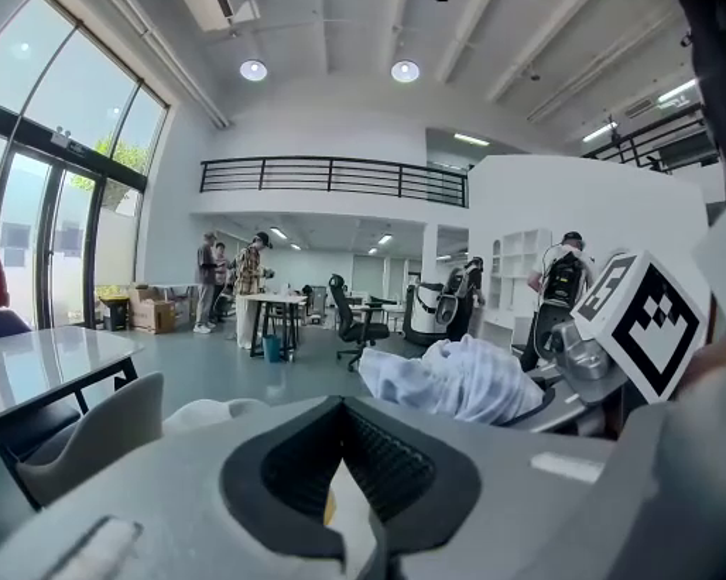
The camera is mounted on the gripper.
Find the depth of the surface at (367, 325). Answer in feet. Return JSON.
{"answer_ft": 7.3}
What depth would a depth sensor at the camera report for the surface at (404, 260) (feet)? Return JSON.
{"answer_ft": 25.1}
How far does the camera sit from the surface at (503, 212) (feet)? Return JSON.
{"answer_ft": 10.0}
